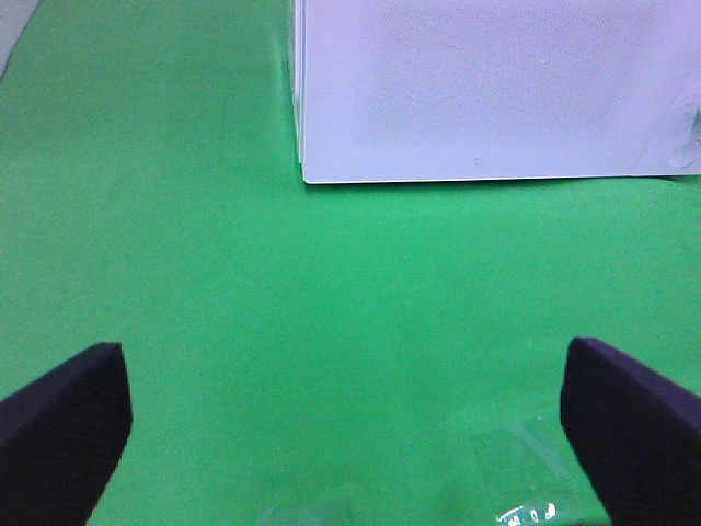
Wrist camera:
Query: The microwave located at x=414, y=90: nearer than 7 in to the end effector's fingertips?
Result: no
